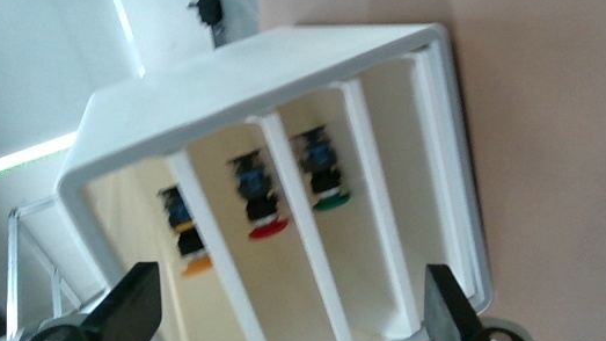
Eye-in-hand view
Prompt: Sideways move to line up with the red-capped button at column 262, row 211, please.
Response: Left: 1.7 inches

Prompt: What forward advance puts the fingertips level with the red-capped button at column 262, row 211?
Response: 9.7 inches

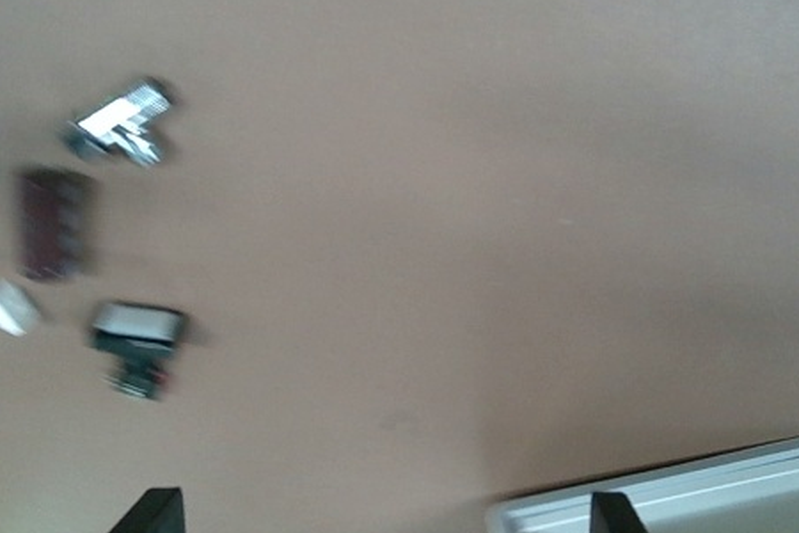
Prompt: Sideways move to line up with the white cap, please.
Response: Left: 6.5 inches

Prompt: What forward advance puts the fingertips level with the dark brown block?
Response: 8.9 inches

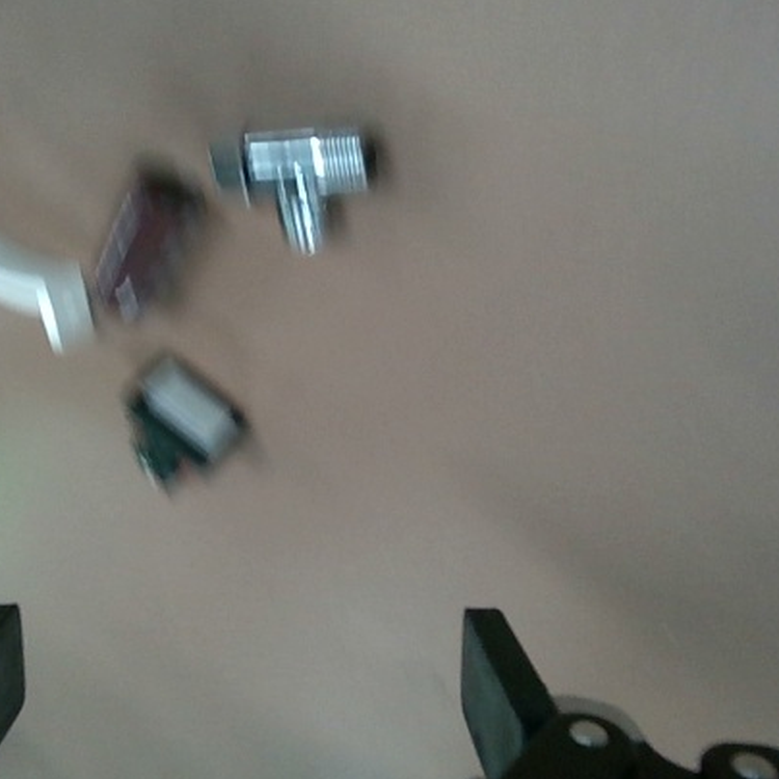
Prompt: Sideways move to line up with the black-bodied white-capped button, please.
Response: Left: 1.4 inches

Prompt: What forward advance puts the fingertips level with the black-bodied white-capped button?
Response: 6.7 inches

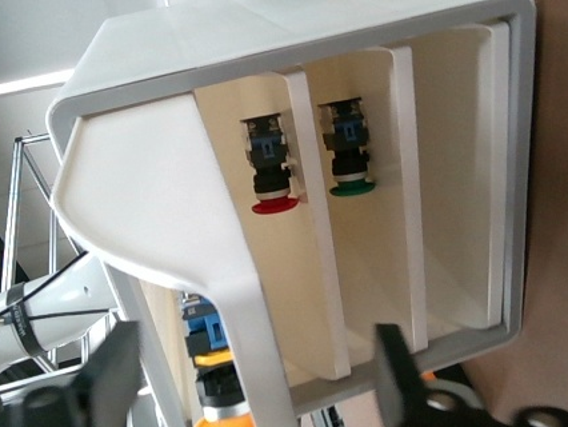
Prompt: Sideways move to line up with the green-capped button at column 351, row 160, please.
Response: Right: 2.4 inches

Prompt: What forward advance puts the fingertips level with the green-capped button at column 351, row 160?
Response: 10.4 inches

